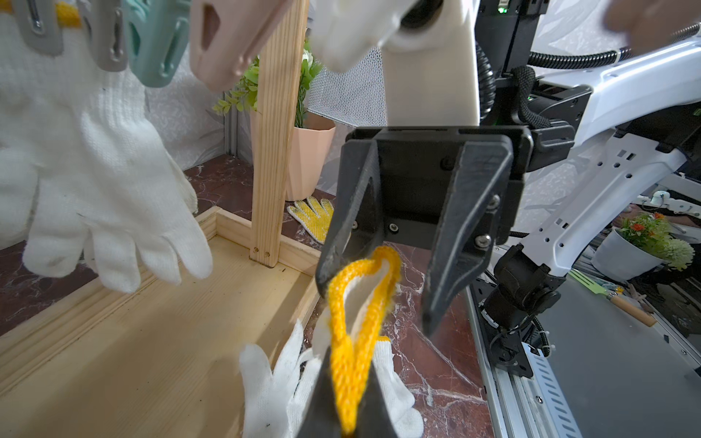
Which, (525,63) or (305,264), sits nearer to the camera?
(525,63)

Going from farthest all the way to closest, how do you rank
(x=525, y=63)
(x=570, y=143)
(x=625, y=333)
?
1. (x=625, y=333)
2. (x=570, y=143)
3. (x=525, y=63)

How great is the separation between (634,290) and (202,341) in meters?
1.105

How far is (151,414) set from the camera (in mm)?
242

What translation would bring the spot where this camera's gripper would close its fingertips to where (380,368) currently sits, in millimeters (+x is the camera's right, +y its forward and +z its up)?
(42, 233, -138)

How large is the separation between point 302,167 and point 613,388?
27.50 inches

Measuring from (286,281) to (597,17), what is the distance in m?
0.770

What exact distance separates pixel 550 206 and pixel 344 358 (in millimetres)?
810

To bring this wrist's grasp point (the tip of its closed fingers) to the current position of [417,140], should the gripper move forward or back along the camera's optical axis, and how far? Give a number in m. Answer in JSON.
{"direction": "forward", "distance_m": 0.033}

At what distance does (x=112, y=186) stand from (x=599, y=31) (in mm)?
816

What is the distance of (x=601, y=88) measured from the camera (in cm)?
21.8

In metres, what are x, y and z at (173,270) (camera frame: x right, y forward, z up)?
(-0.148, 0.207, -0.042)

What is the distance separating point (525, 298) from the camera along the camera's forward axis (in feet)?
1.309

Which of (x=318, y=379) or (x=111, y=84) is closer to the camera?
(x=318, y=379)

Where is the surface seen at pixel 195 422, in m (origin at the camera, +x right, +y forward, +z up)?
(-0.155, 0.246, -0.192)

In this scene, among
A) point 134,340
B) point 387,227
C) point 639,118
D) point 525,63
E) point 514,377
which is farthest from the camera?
point 514,377

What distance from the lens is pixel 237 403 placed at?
26.7cm

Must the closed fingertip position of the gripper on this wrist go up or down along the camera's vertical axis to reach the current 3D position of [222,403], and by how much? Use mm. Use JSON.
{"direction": "down", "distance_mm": 136}

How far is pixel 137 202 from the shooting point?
177mm

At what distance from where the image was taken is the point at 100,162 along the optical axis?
0.517ft

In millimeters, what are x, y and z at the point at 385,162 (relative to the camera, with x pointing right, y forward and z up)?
(21, 143, 30)

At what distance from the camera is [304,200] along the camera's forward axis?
0.642 m

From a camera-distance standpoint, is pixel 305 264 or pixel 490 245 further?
pixel 305 264

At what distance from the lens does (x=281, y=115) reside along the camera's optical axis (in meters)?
0.308

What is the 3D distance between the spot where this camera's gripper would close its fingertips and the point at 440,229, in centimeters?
5.9

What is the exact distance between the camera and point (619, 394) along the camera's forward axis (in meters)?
0.419

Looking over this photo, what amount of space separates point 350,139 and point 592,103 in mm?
229
